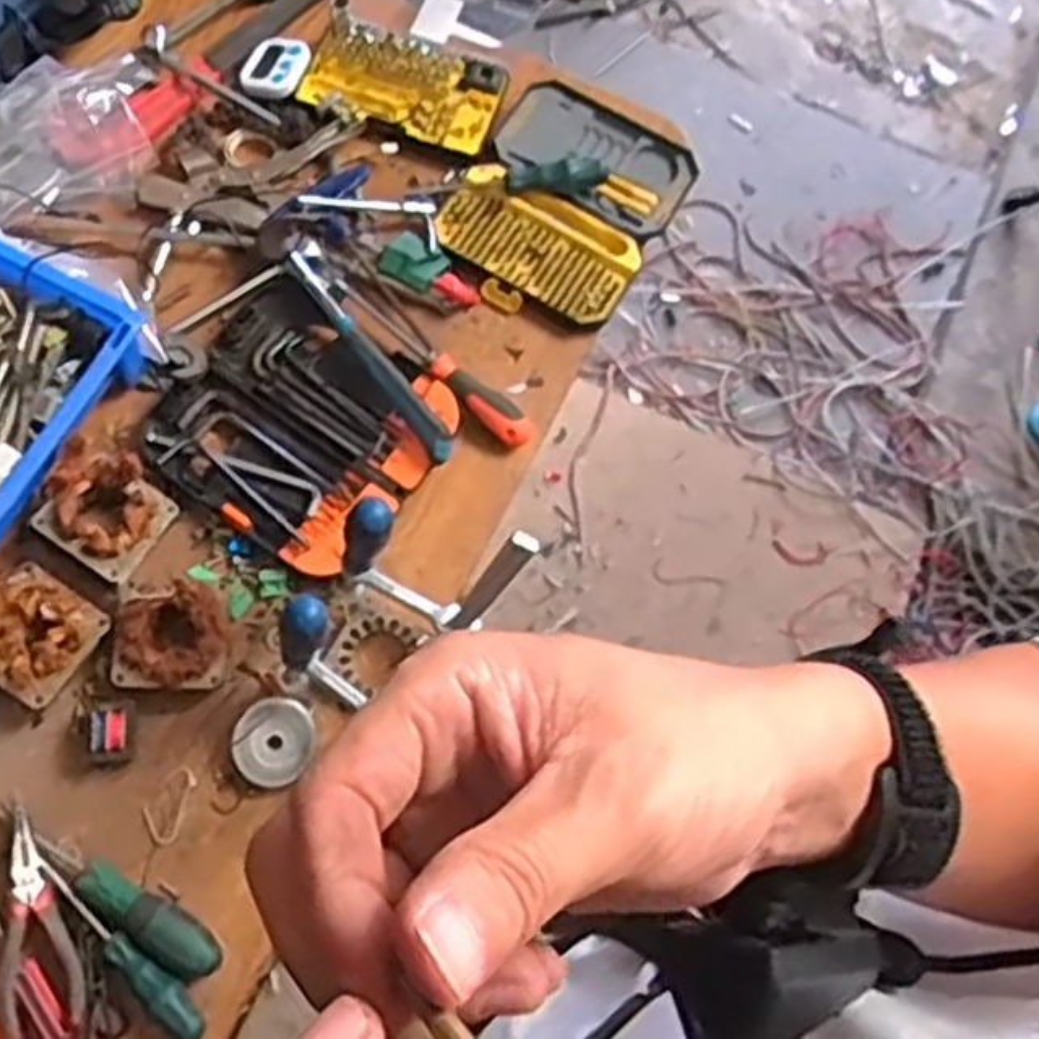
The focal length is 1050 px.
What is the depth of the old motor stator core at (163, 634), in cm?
79.1
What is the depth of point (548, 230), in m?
0.975
